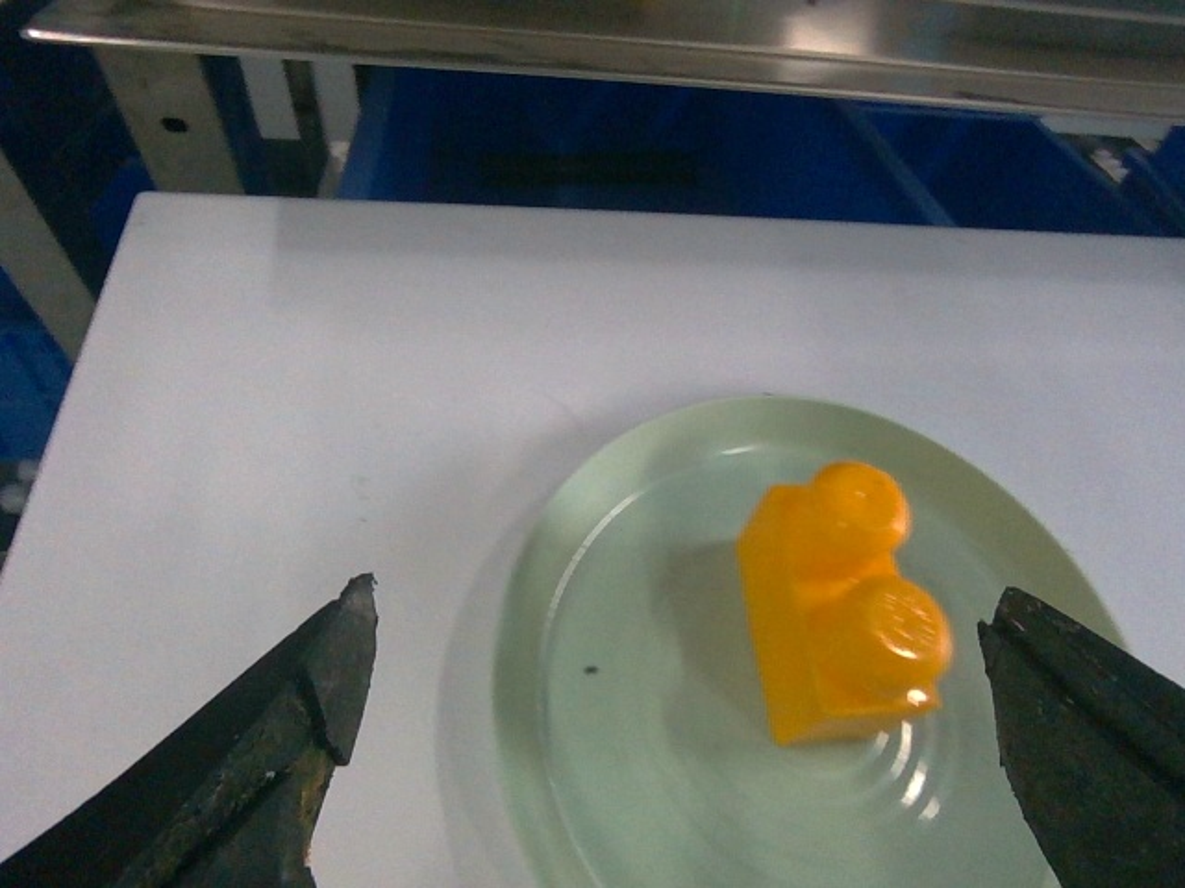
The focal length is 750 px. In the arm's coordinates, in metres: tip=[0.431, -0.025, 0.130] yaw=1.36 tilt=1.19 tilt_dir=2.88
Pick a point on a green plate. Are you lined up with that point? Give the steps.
Green plate: pixel (648, 777)
Going straight down, the gripper lands at: (601, 812)
Error right in the image ≈ 0.013 m
Error up in the image ≈ 0.008 m
Image right, in the arm's axes = (cos(yaw), sin(yaw)) = (cos(1.36), sin(1.36)) = (0.209, 0.978)
Image up, in the arm's axes = (-sin(yaw), cos(yaw)) = (-0.978, 0.209)
Move = error right × image right + error up × image up = 0.013 × (0.209, 0.978) + 0.008 × (-0.978, 0.209) = (-0.005, 0.014) m
Target = tip + move = (0.431, -0.025) + (-0.005, 0.014) = (0.426, -0.011) m
Length of the move = √((-0.005)² + 0.014²) = 0.015 m
Lined up (within 0.02 m)? 0.015 < 0.02, so yes
